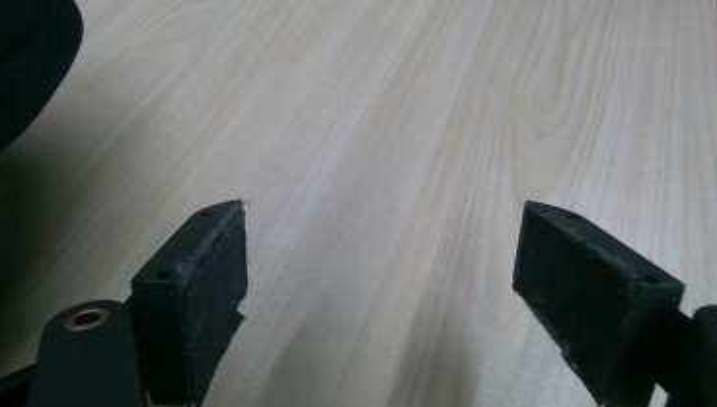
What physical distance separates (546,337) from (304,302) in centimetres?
7.3

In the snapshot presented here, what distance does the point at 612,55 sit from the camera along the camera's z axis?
0.196 m

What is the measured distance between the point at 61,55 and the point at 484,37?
0.172 m

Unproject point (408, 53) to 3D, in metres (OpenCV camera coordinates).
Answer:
(0.023, -0.070, 0.197)

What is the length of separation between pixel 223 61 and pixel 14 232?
108 millimetres

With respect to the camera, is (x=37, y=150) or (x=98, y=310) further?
(x=37, y=150)

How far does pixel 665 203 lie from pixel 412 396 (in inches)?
4.48

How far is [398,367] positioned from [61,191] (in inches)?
5.39

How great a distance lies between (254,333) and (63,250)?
7.5cm

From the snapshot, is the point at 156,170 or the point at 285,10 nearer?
the point at 156,170

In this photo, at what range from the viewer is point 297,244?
143 millimetres

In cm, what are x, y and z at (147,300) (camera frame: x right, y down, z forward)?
(-3.4, 1.6, 6.7)

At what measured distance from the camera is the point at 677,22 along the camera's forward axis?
8.25 inches

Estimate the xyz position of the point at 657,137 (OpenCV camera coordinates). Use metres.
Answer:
(0.118, -0.026, 0.169)

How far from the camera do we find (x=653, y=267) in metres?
0.070

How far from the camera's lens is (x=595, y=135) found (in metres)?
0.170

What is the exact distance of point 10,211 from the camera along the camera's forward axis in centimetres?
14.9

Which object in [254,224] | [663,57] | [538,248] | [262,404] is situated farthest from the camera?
[663,57]

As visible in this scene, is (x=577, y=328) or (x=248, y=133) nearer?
(x=577, y=328)

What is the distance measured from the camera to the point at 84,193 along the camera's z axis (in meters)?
0.154

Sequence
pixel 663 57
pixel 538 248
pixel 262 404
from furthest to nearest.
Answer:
pixel 663 57 > pixel 262 404 > pixel 538 248

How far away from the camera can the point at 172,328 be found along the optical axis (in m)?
0.067

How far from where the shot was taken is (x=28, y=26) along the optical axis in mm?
101
